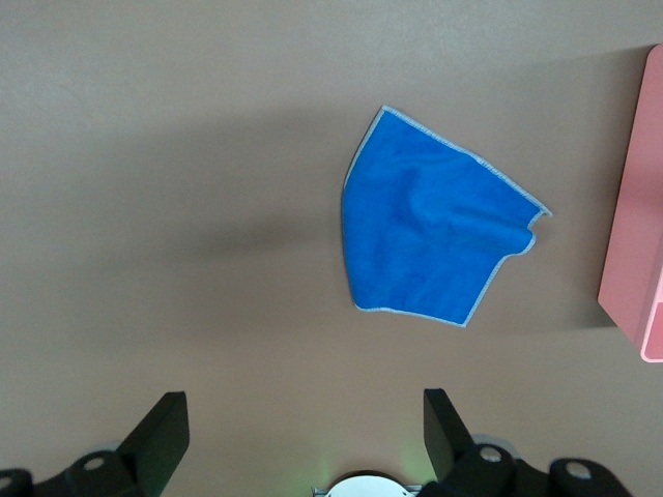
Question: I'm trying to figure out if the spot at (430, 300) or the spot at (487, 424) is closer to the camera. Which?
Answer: the spot at (430, 300)

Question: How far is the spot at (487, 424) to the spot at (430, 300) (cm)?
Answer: Approximately 24.1cm.

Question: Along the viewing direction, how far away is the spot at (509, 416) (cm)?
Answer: The camera is 59.8cm from the spot at (509, 416).

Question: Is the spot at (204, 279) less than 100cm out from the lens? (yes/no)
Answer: Yes.

